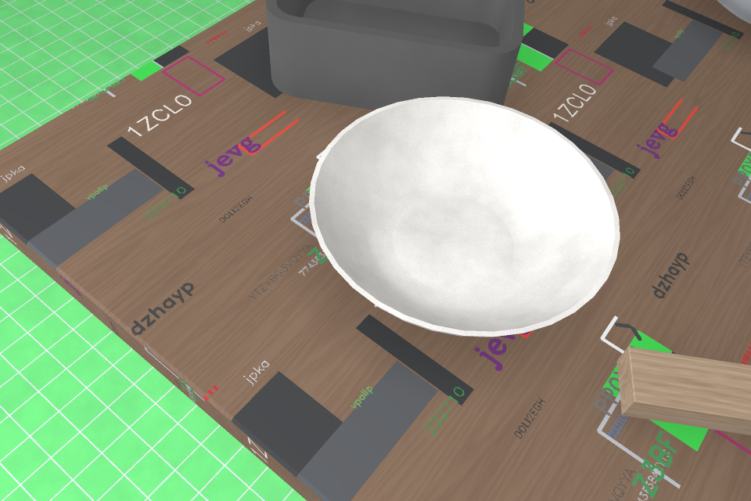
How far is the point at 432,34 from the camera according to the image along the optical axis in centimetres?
55.0

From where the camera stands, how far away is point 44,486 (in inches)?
42.35

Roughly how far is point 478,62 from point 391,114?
0.07 metres

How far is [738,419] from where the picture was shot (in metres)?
0.34

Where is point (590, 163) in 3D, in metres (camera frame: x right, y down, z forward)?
(0.135, -0.054, 0.411)

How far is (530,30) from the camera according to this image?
0.57 meters

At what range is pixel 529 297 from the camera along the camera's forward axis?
38.8cm

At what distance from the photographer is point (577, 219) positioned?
40.9 cm

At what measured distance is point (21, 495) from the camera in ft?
3.50

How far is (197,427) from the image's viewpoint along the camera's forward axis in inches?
45.34

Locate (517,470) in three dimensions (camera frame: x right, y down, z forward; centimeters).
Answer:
(7.3, 11.4, 33.7)

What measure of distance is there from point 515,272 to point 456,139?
0.10m

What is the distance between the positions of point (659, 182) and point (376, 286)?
0.762 ft

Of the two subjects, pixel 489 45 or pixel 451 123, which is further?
pixel 489 45

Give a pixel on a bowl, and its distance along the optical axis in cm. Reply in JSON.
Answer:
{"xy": [464, 216], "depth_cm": 43.2}

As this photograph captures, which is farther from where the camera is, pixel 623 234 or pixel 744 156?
pixel 744 156

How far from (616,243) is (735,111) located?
0.770 feet

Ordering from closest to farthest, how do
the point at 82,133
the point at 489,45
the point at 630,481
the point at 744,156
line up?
the point at 630,481
the point at 82,133
the point at 744,156
the point at 489,45
